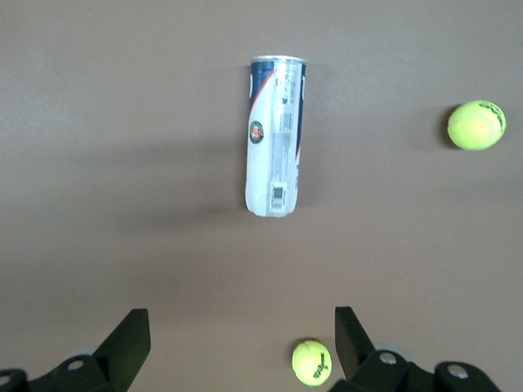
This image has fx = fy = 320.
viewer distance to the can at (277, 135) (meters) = 0.408
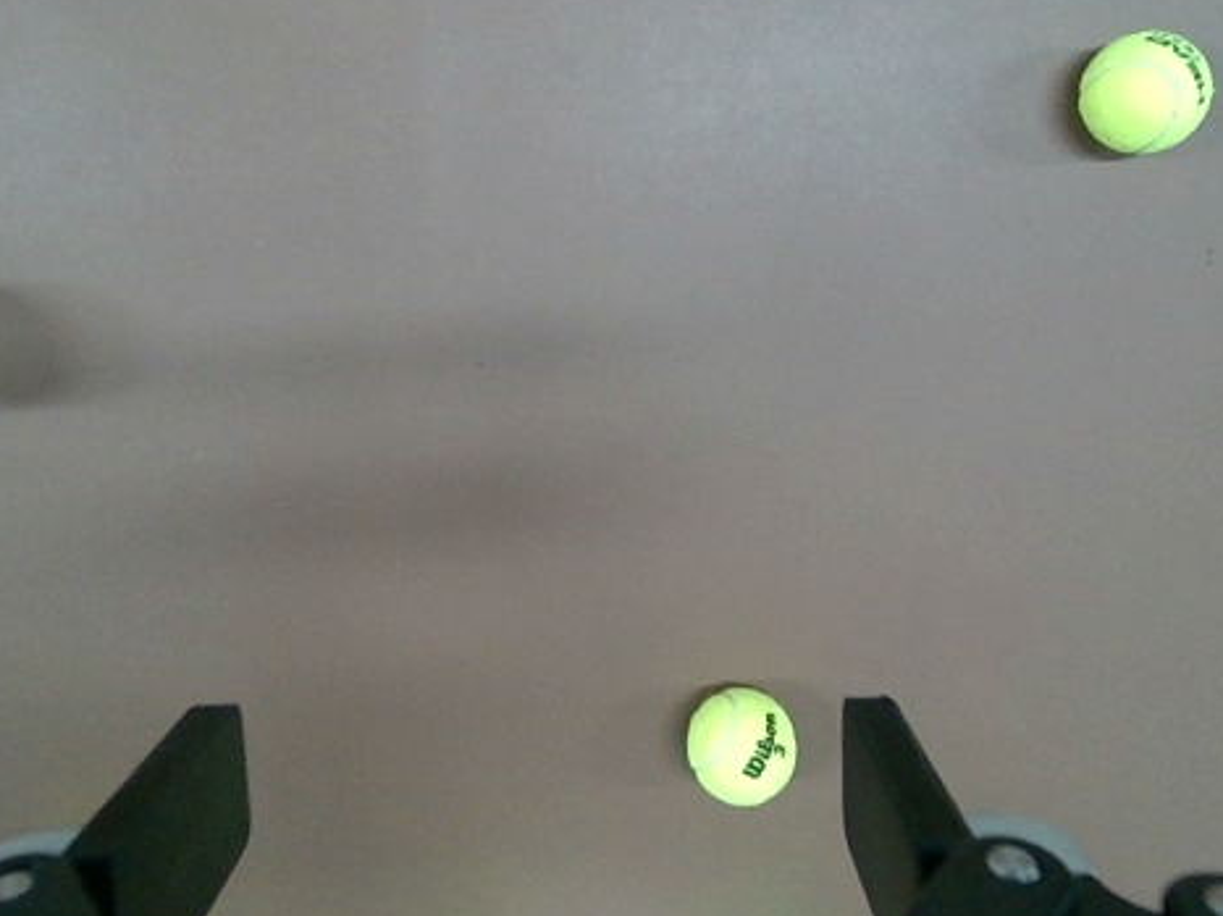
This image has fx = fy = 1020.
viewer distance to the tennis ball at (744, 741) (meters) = 0.611
